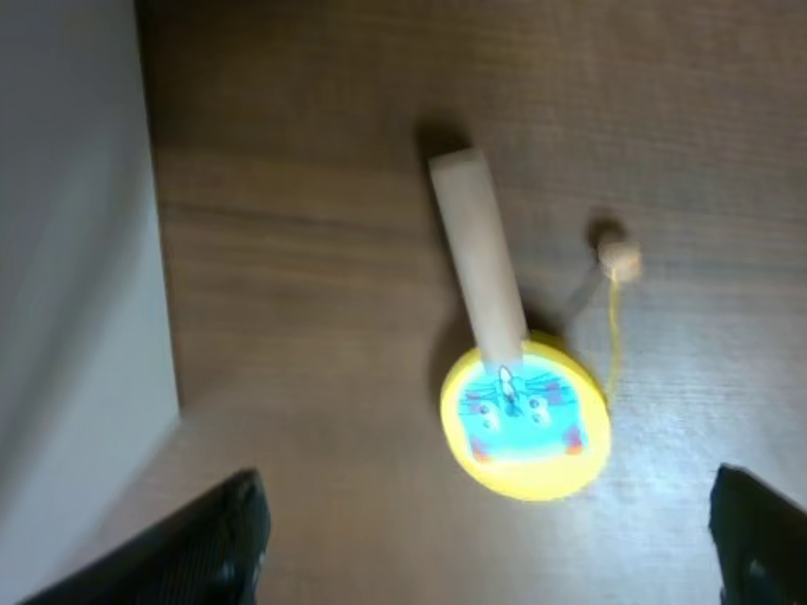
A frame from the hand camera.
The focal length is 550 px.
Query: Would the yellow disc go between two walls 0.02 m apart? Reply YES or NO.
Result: NO
